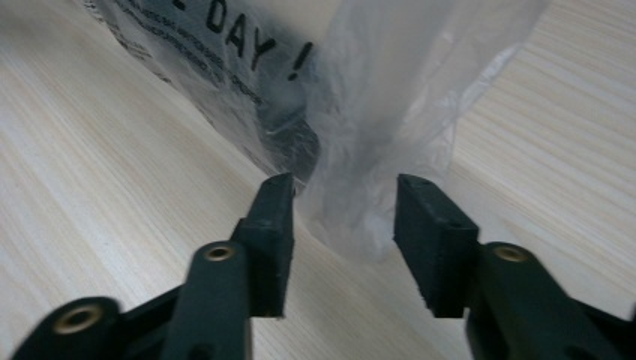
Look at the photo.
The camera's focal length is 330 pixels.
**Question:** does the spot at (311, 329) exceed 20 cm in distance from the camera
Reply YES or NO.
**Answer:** NO

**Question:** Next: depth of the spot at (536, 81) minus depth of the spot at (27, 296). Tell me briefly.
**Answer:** Just about 3.6 cm.

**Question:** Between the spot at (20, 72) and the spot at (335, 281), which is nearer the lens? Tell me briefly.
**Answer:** The spot at (335, 281) is closer to the camera.

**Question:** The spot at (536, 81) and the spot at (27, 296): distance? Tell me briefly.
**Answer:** Roughly 30.3 cm in a straight line.

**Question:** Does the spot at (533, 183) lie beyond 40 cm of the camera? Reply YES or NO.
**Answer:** NO

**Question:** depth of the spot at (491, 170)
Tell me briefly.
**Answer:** 17.4 cm, roughly.

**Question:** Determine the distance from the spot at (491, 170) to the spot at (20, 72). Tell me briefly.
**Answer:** roughly 32.3 cm

